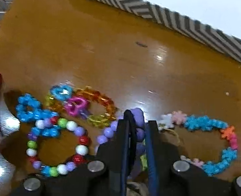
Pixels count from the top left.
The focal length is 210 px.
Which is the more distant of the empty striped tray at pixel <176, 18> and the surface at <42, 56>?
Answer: I think the surface at <42, 56>.
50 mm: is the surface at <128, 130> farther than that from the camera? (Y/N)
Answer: Y.
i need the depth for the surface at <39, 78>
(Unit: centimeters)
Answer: Looks like 23.8 cm.
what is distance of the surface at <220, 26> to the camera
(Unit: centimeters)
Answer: 18.1 cm or so.
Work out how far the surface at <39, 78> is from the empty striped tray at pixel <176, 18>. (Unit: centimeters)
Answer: The distance is about 17.2 cm.
